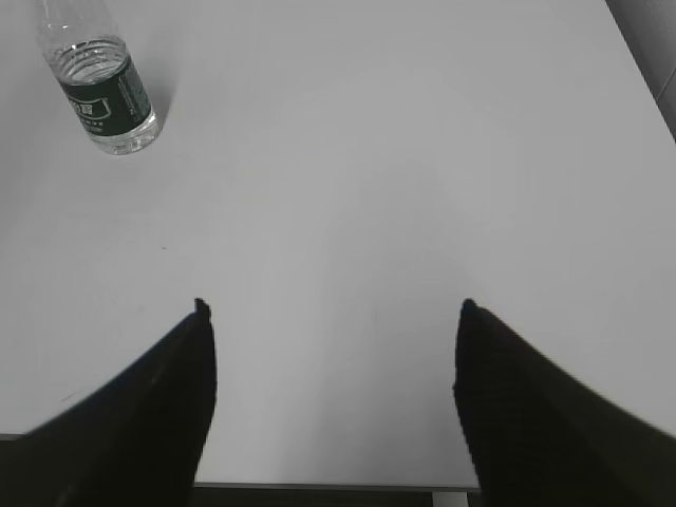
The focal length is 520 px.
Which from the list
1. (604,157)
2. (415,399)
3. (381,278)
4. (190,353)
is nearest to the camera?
(190,353)

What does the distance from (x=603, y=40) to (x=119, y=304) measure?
53.6 cm

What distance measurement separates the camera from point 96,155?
0.46m

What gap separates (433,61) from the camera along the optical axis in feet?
1.75

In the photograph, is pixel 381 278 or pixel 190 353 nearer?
pixel 190 353

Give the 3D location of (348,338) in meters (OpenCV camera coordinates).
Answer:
(0.005, 0.071, 0.353)

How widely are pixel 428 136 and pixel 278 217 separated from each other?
15.9 centimetres

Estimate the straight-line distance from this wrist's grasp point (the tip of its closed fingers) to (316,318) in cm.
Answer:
24.4

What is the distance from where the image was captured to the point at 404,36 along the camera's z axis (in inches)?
22.05

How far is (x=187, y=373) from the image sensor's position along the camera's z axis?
0.10m

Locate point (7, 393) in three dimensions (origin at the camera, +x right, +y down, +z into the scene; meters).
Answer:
(-0.212, 0.101, 0.333)

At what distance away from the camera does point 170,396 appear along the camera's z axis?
0.09 metres

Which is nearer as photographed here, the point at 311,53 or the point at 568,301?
the point at 568,301

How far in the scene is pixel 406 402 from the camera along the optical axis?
0.33 m

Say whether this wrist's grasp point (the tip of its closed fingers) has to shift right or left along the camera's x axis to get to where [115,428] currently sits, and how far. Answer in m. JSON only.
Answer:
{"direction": "left", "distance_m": 0.031}

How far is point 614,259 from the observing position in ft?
1.28

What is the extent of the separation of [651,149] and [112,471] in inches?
19.80

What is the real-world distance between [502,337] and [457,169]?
0.36 m

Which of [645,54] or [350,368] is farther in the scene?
[645,54]

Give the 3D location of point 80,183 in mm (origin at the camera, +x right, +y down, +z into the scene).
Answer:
(-218, -43, 439)

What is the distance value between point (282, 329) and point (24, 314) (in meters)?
0.18

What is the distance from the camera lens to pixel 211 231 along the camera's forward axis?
40.8 cm

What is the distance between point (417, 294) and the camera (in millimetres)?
372

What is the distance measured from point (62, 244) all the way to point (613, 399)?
15.86 inches

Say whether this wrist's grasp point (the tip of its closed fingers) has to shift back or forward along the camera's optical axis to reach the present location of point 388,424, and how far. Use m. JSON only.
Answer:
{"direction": "forward", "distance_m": 0.198}

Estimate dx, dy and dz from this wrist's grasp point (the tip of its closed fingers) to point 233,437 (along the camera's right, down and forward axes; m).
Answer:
(-0.063, 0.098, 0.195)

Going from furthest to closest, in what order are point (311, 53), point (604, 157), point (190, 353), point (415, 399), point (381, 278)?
point (311, 53), point (604, 157), point (381, 278), point (415, 399), point (190, 353)
